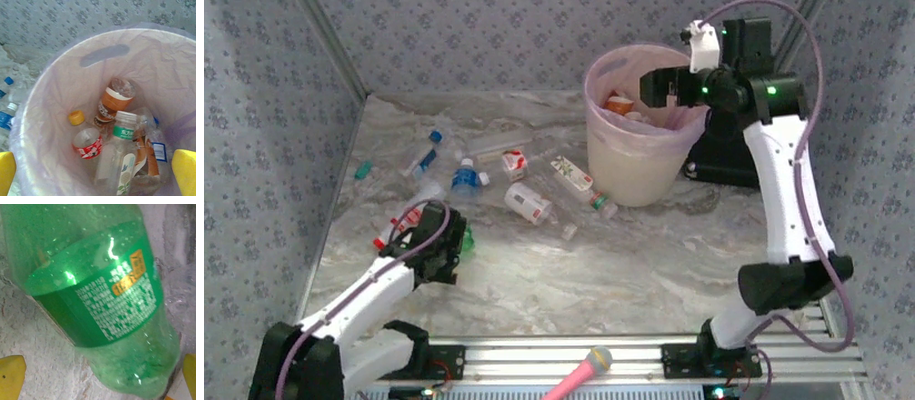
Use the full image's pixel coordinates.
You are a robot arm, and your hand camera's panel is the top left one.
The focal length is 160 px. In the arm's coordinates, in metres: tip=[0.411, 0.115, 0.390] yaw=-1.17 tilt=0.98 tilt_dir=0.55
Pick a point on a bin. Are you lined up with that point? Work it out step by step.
Bin: pixel (43, 123)
Going straight down, the gripper lands at: (121, 179)
Gap right in the picture ≈ -0.094 m
Gap up in the picture ≈ 0.067 m
Picture right, in the arm's axes = (cos(yaw), sin(yaw)) = (cos(-1.17), sin(-1.17)) = (0.390, -0.921)
Picture up, in the arm's axes = (-sin(yaw), cos(yaw)) = (0.921, 0.390)
Move = gap right × picture right + gap up × picture up = -0.094 × (0.390, -0.921) + 0.067 × (0.921, 0.390) = (0.025, 0.113) m
Target = tip + move = (0.411, 0.115) + (0.025, 0.113) = (0.436, 0.228) m
Length of the move = √(0.025² + 0.113²) = 0.116 m
Lined up (within 0.02 m)? 0.116 ≥ 0.02, so no
